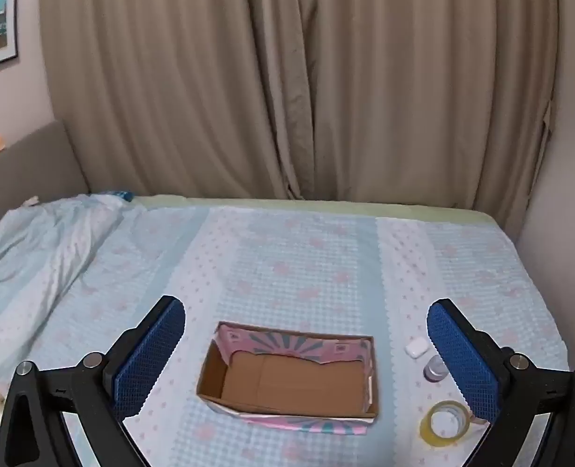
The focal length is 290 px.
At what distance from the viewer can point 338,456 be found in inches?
14.47

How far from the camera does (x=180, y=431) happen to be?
42.1 cm

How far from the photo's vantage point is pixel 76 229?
891 millimetres

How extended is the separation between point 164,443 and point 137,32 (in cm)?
123.4

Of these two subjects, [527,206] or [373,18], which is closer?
[373,18]

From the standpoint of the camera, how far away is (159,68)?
2.750 ft

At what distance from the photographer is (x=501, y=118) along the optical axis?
2.290 feet

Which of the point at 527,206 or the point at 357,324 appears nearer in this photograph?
the point at 357,324

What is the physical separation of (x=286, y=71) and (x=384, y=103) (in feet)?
1.045

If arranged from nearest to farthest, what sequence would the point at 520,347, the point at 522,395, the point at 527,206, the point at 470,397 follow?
1. the point at 522,395
2. the point at 470,397
3. the point at 520,347
4. the point at 527,206

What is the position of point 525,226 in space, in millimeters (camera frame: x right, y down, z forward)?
(917, -19, 828)

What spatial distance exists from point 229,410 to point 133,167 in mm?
1044

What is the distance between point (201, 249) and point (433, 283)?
688 mm

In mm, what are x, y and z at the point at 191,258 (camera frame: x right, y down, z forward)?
(-301, 77, 857)

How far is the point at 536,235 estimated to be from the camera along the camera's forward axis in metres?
0.763

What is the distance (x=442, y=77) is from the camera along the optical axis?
663 millimetres

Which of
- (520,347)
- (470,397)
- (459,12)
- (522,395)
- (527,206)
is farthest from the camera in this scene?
(527,206)

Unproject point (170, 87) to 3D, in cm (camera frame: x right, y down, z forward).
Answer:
(-43.1, -51.8, 87.4)

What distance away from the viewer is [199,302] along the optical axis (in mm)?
703

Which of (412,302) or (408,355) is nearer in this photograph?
(408,355)

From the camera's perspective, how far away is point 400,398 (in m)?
0.439

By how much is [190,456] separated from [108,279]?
0.641 meters

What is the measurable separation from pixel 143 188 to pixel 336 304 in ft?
3.146
